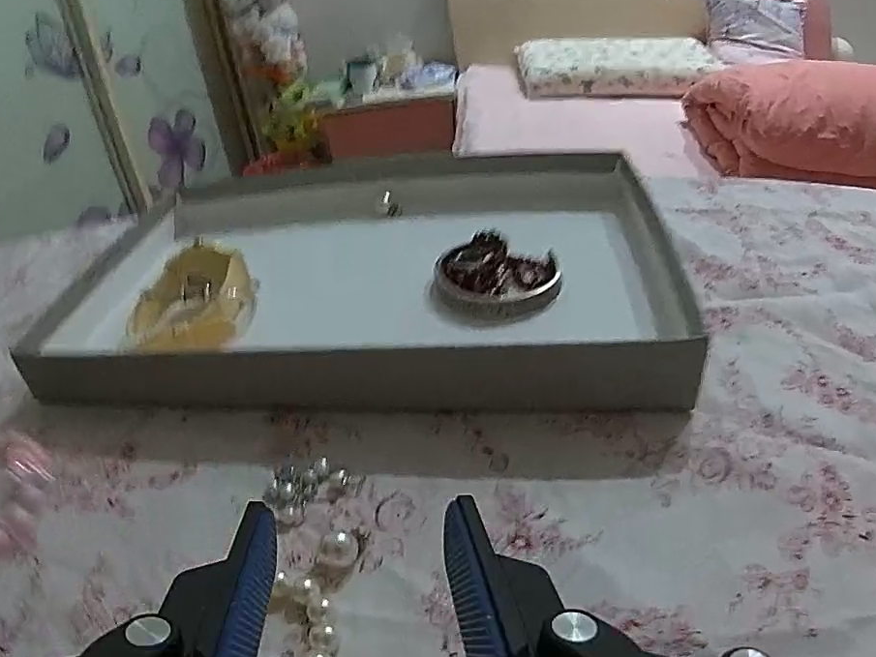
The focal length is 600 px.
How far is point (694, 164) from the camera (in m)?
1.098
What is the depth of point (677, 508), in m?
0.176
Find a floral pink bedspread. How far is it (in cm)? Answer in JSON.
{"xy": [847, 513], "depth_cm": 15.1}
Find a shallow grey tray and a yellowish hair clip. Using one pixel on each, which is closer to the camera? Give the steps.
Shallow grey tray: pixel (363, 377), depth ≈ 22.9 cm
Yellowish hair clip: pixel (194, 305), depth ≈ 29.7 cm
Compare the depths: 22.9 < 29.7
Closer: shallow grey tray
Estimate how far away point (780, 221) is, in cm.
30.7
